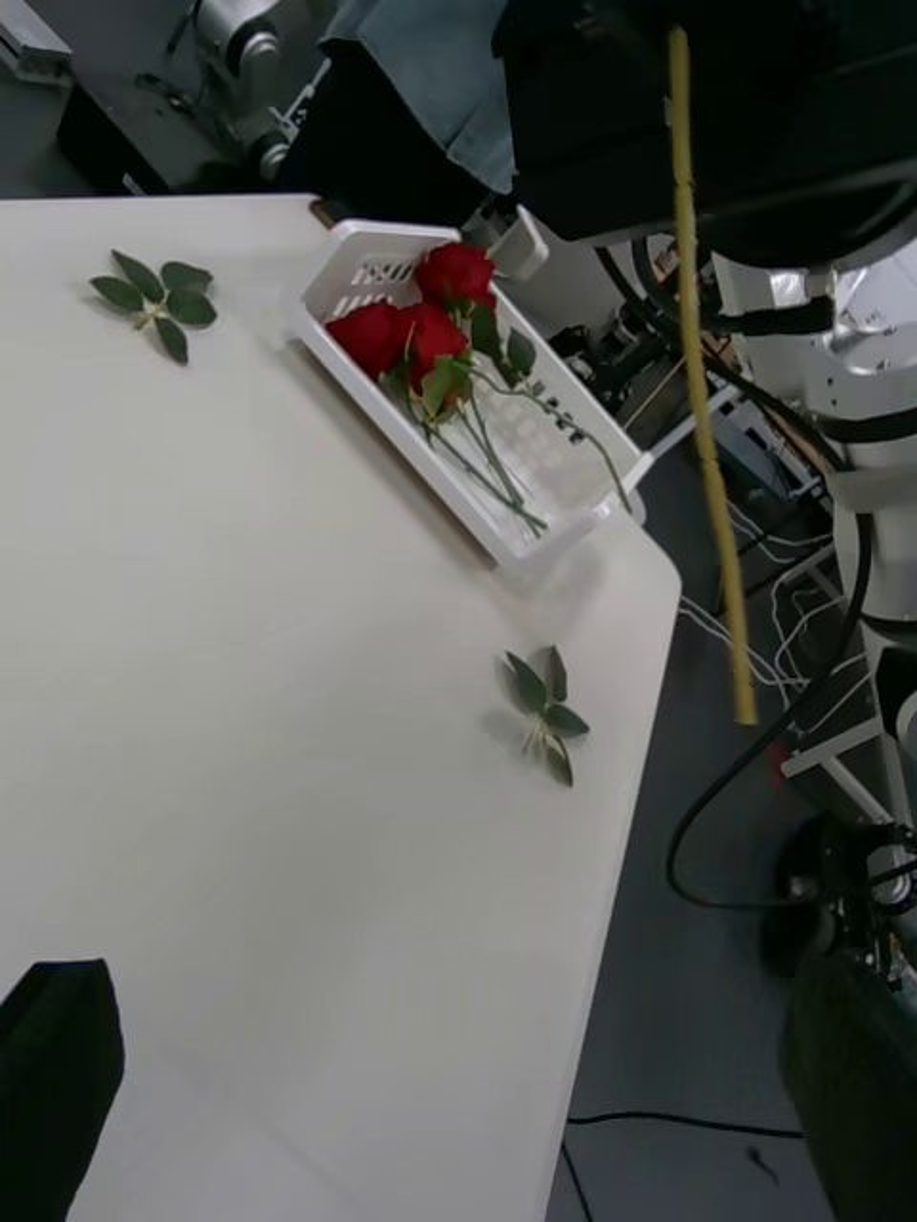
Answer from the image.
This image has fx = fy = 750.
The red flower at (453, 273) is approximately 8.3 centimeters in width.
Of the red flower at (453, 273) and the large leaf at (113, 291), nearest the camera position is the large leaf.
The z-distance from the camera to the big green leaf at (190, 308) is 65.5 centimeters.
